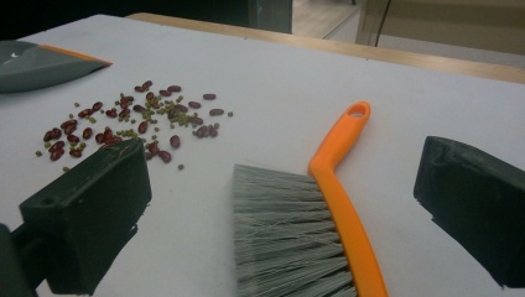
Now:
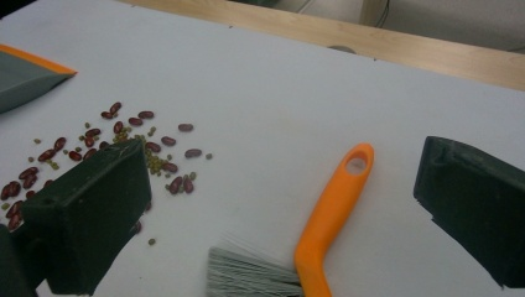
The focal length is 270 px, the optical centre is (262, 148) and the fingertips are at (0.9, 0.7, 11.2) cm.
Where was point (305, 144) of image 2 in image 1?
[312, 106]
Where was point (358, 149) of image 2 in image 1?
[358, 103]
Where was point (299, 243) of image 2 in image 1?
[312, 160]
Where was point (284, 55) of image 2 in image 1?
[290, 55]
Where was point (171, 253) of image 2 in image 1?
[198, 174]
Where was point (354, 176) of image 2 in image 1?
[356, 119]
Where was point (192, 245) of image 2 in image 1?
[217, 169]
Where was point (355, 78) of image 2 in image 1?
[351, 69]
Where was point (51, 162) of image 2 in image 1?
[89, 118]
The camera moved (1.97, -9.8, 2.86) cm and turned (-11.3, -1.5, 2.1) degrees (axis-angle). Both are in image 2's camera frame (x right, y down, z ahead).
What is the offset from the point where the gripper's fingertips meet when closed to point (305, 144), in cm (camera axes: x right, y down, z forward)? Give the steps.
In image 1: (312, 106)
Lens distortion: small
Corrected for the turn = (312, 106) rotated by (11.3, 1.5, -2.1) degrees = (320, 46)
Parallax in y = 46 - 144 = -98 px
Pixels from centre = 46 - 148 = -102 px
Depth = (focal length * move down - pixels from centre * move ahead) / parallax = (270 * (-9.8) - (-102) * 2.86) / (-98) = (-2646 - (-291.72)) / (-98) = -2354.28 / (-98) = 24.0 cm
Right of the camera = (x - centre x) * depth / focal length = (305 - 262) * 24.0 / 270 = 3.8 cm
Down from the camera = (y - centre y) * depth / focal length = (144 - 148) * 24.0 / 270 = -0.4 cm
From the fingertips = (right, down, depth) - fingertips = (3.8, -0.4, 24.0) - (0.9, 0.7, 11.2) = (2.9, -1.1, 12.8) cm
Would closing now pinch that exact spot? no
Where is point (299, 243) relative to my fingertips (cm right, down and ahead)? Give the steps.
In image 1: (312, 160)
Lens distortion: small
Corrected for the turn = (312, 160) rotated by (11.3, 1.5, -2.1) degrees = (319, 104)
Parallax in y = 104 - 243 = -139 px
Pixels from centre = 104 - 148 = -44 px
Depth = (focal length * move down - pixels from centre * move ahead) / parallax = (270 * (-9.8) - (-44) * 2.86) / (-139) = (-2646 - (-125.84)) / (-139) = -2520.16 / (-139) = 18.1 cm
Right of the camera = (x - centre x) * depth / focal length = (299 - 262) * 18.1 / 270 = 2.5 cm
Down from the camera = (y - centre y) * depth / focal length = (243 - 148) * 18.1 / 270 = 6.4 cm
From the fingertips = (right, down, depth) - fingertips = (2.5, 6.4, 18.1) - (0.9, 0.7, 11.2) = (1.6, 5.7, 6.9) cm
Would closing now pinch that exact spot? no
